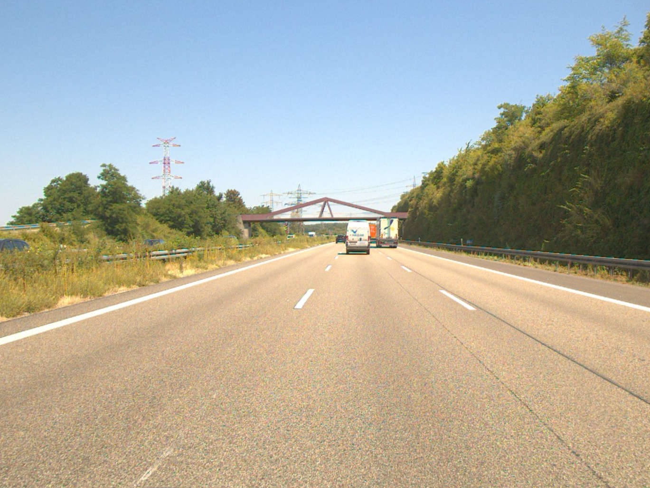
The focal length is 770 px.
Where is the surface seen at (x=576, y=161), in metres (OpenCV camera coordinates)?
(15.32, -4.80, 45.84)

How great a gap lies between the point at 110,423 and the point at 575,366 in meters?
5.43

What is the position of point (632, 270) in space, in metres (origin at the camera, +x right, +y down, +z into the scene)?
(12.87, 1.06, 31.45)

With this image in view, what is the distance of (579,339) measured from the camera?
1137 centimetres

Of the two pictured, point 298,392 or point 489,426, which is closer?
point 489,426

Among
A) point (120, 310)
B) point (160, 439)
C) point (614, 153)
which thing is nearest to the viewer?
point (160, 439)

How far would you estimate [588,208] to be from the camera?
1599 inches

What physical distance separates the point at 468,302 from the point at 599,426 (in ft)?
38.0

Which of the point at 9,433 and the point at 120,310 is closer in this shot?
the point at 9,433

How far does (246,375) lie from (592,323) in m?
7.44

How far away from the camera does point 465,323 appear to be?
44.2 feet

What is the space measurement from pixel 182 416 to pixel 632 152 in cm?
3487

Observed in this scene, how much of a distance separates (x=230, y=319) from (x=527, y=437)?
8.95 meters

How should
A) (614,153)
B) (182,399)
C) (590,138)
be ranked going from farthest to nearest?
(590,138)
(614,153)
(182,399)

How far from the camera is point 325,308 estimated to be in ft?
53.0

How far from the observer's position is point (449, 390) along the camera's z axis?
7.66 m

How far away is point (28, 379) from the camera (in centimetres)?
818

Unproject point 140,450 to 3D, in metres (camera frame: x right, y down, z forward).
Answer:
(-1.31, 1.40, 5.58)

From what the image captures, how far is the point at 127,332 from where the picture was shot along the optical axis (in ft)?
40.0

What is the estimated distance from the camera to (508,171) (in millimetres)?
64310

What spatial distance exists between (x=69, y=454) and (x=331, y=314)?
967cm

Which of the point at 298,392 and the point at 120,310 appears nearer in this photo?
the point at 298,392

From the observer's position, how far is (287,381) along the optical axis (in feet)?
26.5
